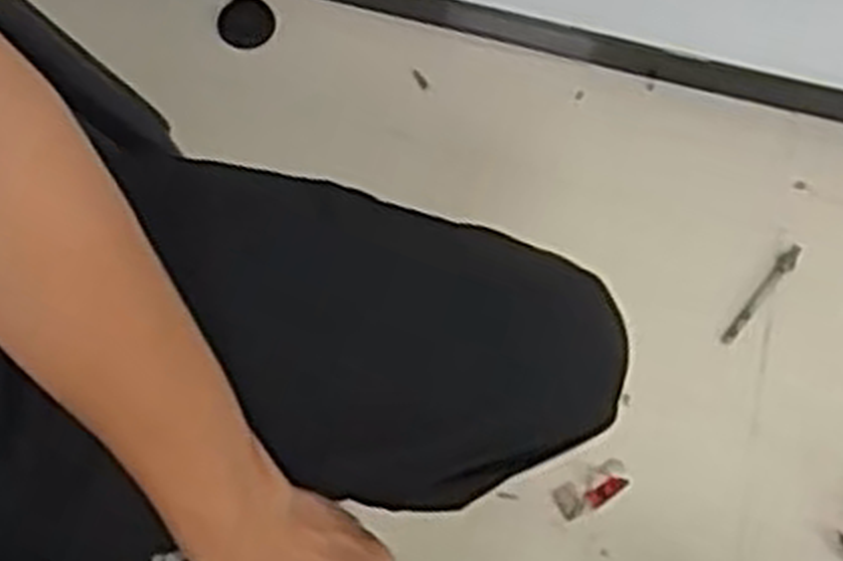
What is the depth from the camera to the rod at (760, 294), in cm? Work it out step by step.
Edge pixels: (798, 245), (726, 345)
Physical size across the line of sight ≈ 10.8 cm
Size in pixels = √((798 - 726)² + (345 - 245)²) = 123 px
Focal length ≈ 1180 px
Distance from the camera = focal length · physical size / size in pixels = 1180 · 10.8 / 123 = 103.6 cm
